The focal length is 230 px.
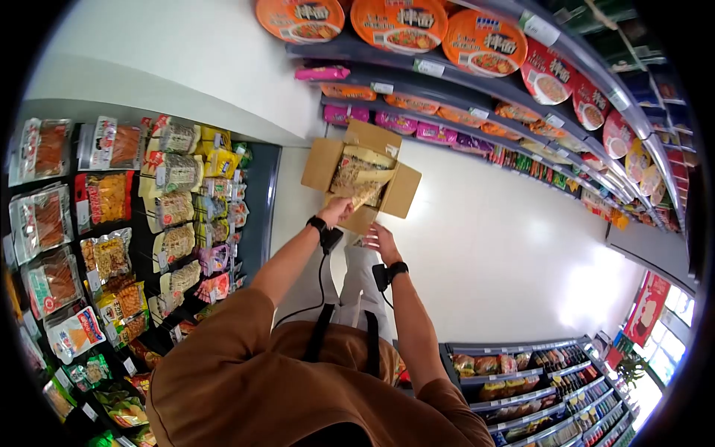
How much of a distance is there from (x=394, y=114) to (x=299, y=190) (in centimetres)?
80.4

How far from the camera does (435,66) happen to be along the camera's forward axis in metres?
0.412

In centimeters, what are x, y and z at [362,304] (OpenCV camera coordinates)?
(2.7, 25.0, 67.3)

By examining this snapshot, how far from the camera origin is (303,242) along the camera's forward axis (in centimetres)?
50.3

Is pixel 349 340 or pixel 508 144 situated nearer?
pixel 349 340

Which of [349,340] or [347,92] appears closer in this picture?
[349,340]

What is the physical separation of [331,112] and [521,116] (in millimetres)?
797

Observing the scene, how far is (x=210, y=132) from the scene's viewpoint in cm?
90.1

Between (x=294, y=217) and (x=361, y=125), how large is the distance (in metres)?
0.848

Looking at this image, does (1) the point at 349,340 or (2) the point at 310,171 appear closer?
(1) the point at 349,340

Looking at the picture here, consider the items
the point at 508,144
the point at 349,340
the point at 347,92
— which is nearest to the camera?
the point at 349,340

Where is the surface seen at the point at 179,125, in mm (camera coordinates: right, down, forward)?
(-654, -367, 624)

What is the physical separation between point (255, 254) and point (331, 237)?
912 millimetres

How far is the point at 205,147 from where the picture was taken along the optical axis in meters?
0.808

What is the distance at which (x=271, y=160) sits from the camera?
119.7 centimetres

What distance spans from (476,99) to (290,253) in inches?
27.78

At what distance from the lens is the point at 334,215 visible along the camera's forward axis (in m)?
0.619

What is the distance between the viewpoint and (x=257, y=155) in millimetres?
1178

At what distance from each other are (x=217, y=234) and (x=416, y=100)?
3.396 ft

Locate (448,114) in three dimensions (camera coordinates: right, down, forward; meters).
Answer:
(0.362, -0.410, 0.750)

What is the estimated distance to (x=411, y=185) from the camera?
3.022 ft

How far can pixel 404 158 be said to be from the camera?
153.2 centimetres

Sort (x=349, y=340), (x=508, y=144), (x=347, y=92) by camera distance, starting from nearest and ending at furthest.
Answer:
1. (x=349, y=340)
2. (x=347, y=92)
3. (x=508, y=144)
